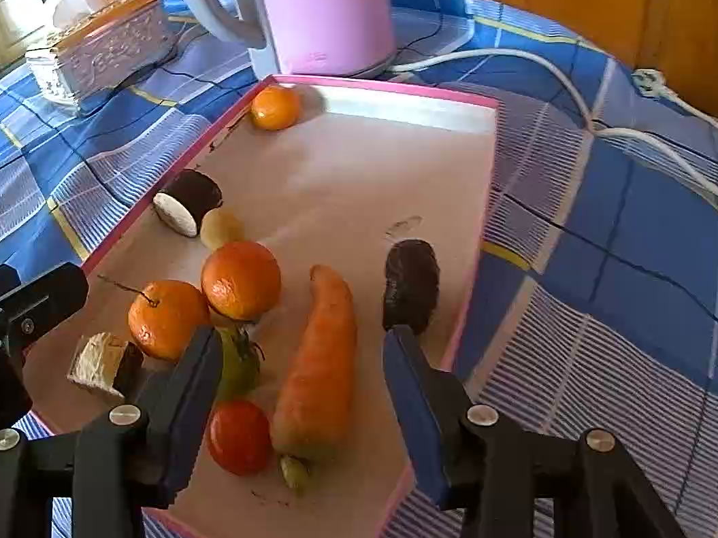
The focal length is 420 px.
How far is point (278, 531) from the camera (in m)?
0.13
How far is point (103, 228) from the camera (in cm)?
27.2
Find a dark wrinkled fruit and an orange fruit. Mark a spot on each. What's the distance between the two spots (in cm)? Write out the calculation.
Dark wrinkled fruit: at (410, 301), depth ≈ 16.1 cm
Orange fruit: at (239, 277), depth ≈ 18.3 cm
Offset in the image plane ≈ 7.1 cm
Depth offset = 18.3 - 16.1 = 2.2 cm
Straight-line distance = sqrt(offset in the image plane^2 + depth offset^2) = sqrt(7.1^2 + 2.2^2) = 7.4 cm
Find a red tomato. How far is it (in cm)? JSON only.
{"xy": [239, 443], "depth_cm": 13.7}
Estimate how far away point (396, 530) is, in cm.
12.4
